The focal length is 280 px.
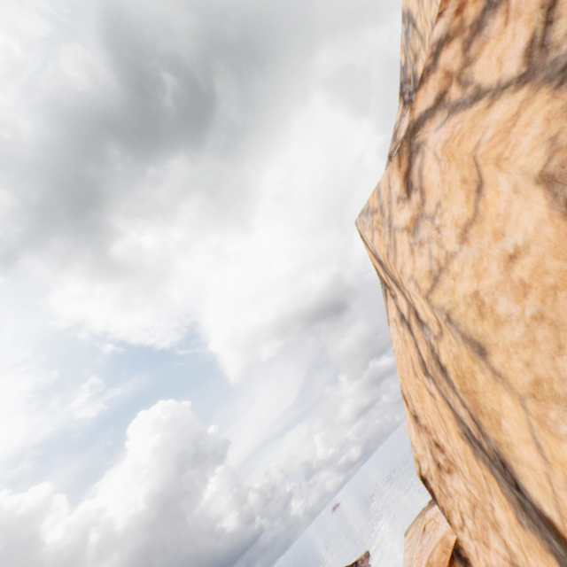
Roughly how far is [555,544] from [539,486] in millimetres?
637

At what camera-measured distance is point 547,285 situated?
1.63 m

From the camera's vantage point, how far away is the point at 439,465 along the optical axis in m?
5.61

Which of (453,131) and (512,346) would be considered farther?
(453,131)

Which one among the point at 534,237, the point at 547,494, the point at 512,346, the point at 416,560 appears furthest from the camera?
the point at 416,560

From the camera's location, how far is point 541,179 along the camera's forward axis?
57.9 inches

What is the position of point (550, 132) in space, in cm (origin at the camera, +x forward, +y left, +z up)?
(149, -140, 79)

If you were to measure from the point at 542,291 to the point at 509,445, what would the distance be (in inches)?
62.2

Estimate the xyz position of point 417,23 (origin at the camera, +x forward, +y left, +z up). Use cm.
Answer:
(479, -227, 439)

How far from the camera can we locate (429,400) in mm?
4688

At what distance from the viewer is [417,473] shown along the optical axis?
733 cm

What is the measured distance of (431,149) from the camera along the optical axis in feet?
8.36

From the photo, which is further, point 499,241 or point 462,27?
point 462,27

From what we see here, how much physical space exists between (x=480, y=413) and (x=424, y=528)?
12.0 m

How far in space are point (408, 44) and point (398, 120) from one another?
54.9 inches

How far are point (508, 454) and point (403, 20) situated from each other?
284 inches

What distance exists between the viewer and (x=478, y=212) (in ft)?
6.88

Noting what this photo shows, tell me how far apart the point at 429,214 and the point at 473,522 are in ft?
17.7

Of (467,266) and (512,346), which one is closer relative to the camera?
(512,346)

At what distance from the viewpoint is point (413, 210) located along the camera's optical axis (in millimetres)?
3102

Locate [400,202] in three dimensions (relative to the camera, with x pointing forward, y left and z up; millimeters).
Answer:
(3410, -1401, 975)

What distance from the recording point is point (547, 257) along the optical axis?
1602mm

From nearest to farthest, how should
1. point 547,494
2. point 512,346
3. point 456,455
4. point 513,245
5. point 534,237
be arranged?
point 534,237
point 513,245
point 512,346
point 547,494
point 456,455
